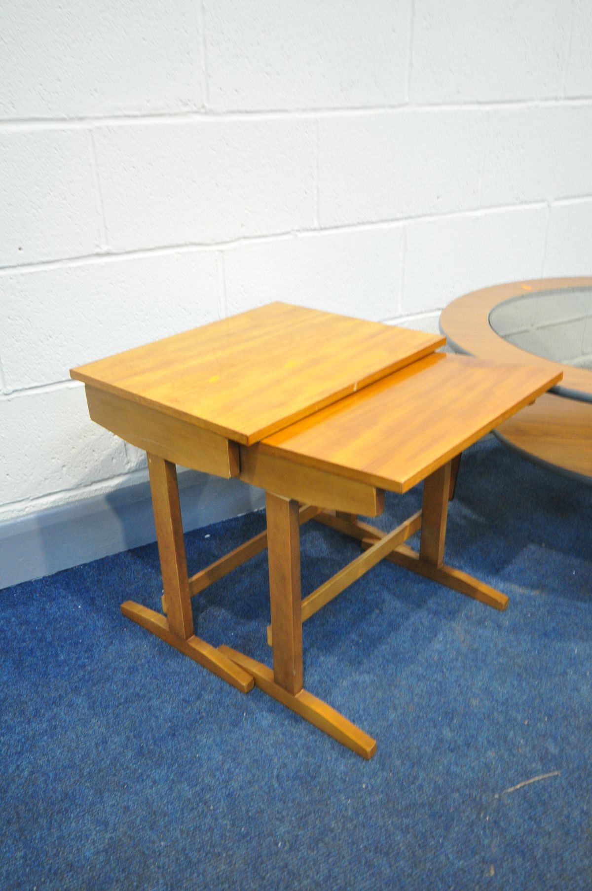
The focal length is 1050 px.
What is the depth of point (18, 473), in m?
1.975
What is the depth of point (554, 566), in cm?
206.0
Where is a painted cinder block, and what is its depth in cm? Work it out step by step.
Pixel: (206, 181)
Edges: (102, 188), (314, 170)
Size in the image = sqrt((314 - 102)**2 + (188 - 170)**2) = 213 px
Physical size ~ 40.0 cm
Depth = focal length * physical size / size in the image = 1050 * 40.0 / 213 = 197.2 cm
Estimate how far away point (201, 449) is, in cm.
154.6
